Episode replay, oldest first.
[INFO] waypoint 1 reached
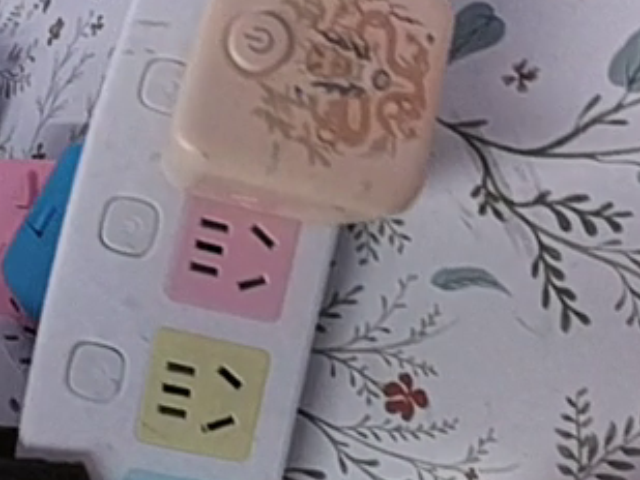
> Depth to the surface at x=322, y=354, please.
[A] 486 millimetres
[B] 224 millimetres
B
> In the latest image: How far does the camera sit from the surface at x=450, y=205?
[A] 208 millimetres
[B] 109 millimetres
A
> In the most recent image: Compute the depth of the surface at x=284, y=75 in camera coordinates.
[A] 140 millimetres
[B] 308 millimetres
A
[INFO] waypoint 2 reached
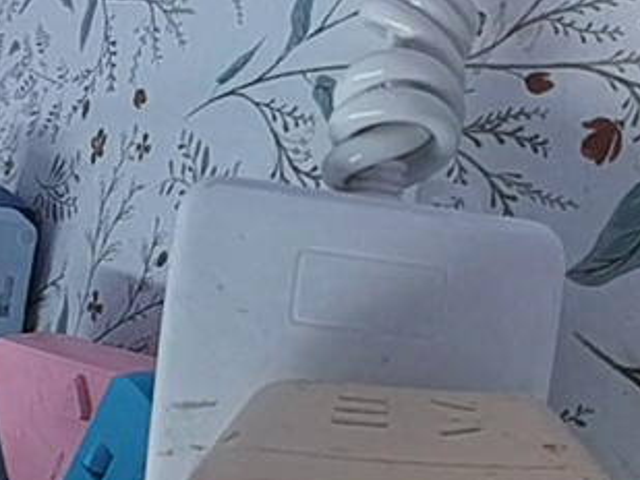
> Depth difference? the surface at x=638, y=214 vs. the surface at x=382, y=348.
23 millimetres
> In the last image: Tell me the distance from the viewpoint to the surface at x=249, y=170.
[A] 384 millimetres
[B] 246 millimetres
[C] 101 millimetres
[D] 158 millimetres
B
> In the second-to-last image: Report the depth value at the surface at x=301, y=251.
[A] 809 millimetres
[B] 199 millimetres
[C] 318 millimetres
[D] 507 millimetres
B
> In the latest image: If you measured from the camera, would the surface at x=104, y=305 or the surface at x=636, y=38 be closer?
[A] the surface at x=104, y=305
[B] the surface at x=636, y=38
B
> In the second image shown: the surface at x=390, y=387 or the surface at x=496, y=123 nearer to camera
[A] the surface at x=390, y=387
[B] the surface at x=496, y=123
A
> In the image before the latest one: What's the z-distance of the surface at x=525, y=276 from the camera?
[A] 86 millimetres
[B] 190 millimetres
B
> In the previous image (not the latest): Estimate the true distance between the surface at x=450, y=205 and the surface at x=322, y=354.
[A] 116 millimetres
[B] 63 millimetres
B
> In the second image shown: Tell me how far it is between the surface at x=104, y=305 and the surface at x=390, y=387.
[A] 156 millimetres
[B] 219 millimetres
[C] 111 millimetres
B
